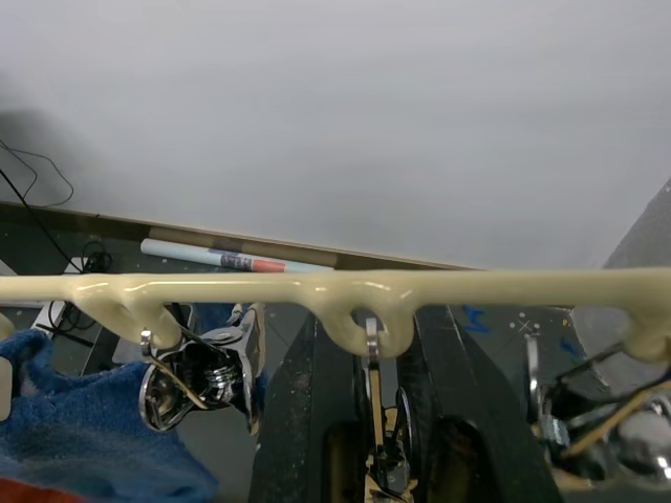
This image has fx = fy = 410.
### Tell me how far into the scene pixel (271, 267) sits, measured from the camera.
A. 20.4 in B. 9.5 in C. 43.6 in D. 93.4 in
C

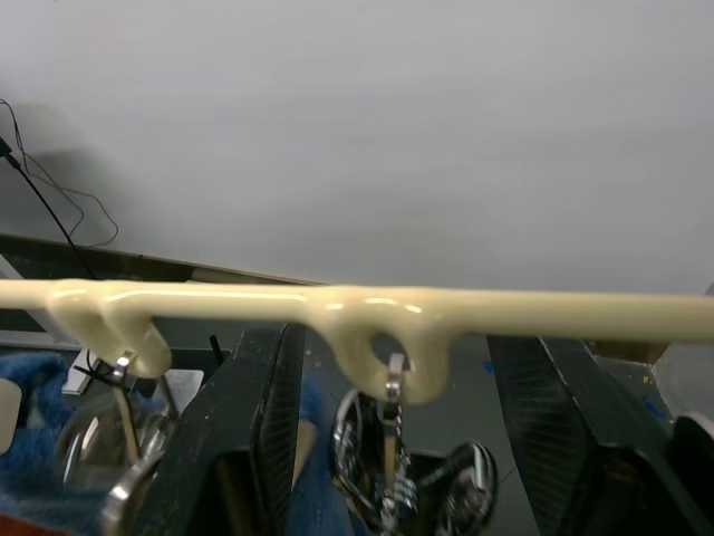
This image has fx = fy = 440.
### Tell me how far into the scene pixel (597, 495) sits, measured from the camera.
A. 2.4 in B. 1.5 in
A

